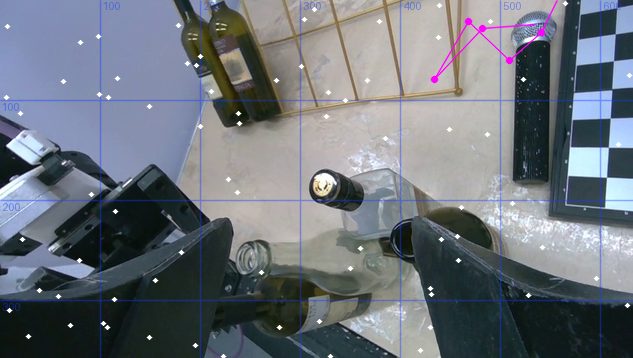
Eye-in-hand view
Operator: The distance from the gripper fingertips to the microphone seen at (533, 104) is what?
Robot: approximately 39.6 centimetres
